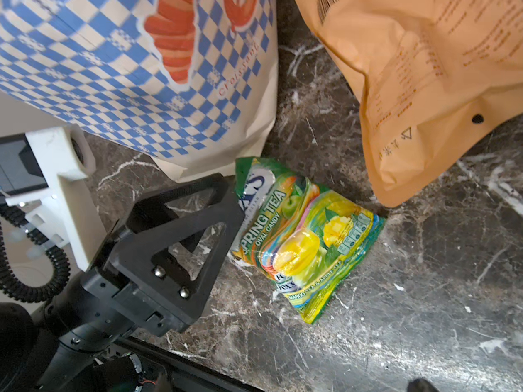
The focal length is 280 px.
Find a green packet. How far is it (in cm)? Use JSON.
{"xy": [307, 234], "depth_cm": 26.6}
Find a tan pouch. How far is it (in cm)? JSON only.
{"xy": [448, 61], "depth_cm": 20.0}
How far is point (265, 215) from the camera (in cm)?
27.1
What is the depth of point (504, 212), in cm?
22.5
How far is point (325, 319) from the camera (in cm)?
31.1
